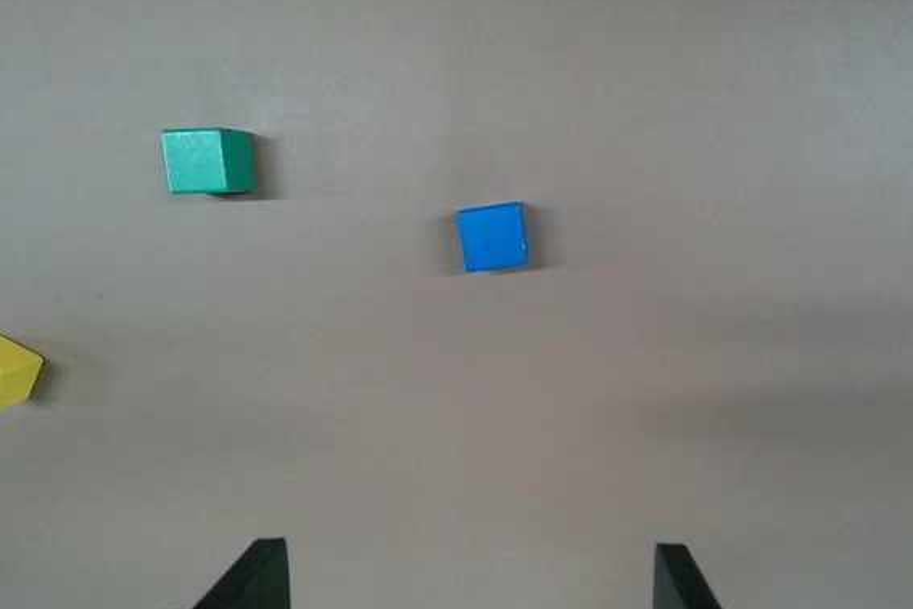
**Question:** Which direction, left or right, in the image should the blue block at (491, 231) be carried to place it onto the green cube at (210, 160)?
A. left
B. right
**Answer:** A

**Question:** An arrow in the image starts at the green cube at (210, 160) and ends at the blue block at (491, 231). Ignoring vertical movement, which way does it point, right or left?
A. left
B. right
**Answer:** B

